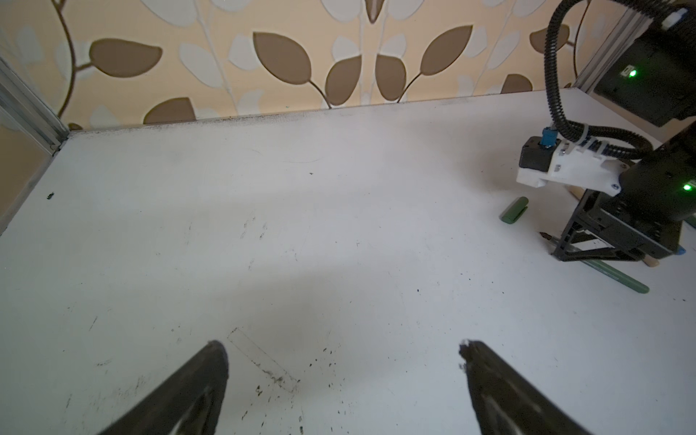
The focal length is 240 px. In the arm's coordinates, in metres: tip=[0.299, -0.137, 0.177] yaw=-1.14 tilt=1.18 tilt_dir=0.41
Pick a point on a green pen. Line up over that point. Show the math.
Green pen: at (610, 274)
Going straight down, the gripper lands at: (333, 406)
Gap right in the picture ≈ 0.348 m
Gap up in the picture ≈ 0.125 m
Picture right, in the arm's axes = (cos(yaw), sin(yaw)) = (cos(-1.14), sin(-1.14)) = (0.418, -0.909)
Picture up, in the arm's axes = (-sin(yaw), cos(yaw)) = (0.909, 0.418)
Move = gap right · picture right + gap up · picture up = 0.348 · (0.418, -0.909) + 0.125 · (0.909, 0.418) = (0.259, -0.264) m
New position = tip + move = (0.299, -0.137) + (0.259, -0.264) = (0.558, -0.401) m
Length of the move = √(0.259² + (-0.264)²) = 0.370 m
Lined up before moving (within 0.02 m)? 0.370 ≥ 0.02, so no
